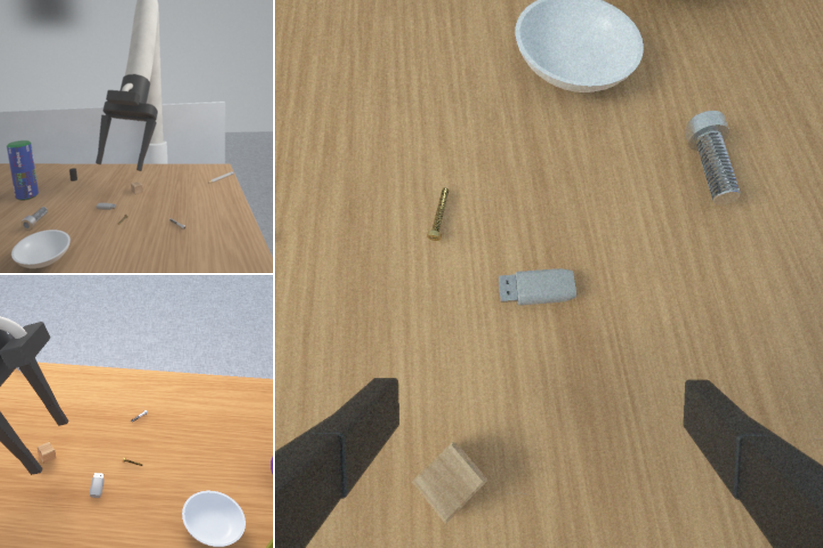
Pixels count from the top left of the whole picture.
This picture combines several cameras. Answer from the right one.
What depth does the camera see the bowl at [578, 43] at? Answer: 12 inches
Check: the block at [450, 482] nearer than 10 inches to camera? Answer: yep
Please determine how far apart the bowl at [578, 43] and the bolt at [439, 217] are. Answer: 7 inches
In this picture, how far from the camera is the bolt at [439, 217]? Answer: 9 inches
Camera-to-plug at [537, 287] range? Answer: 8 inches
